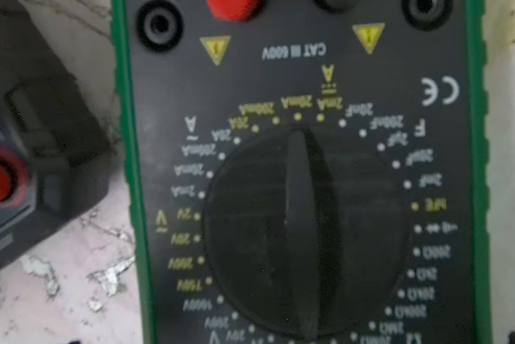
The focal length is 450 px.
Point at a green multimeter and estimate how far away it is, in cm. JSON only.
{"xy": [305, 140], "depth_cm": 9.3}
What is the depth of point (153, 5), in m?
0.095
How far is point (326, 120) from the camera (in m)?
0.094
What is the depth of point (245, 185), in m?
0.097
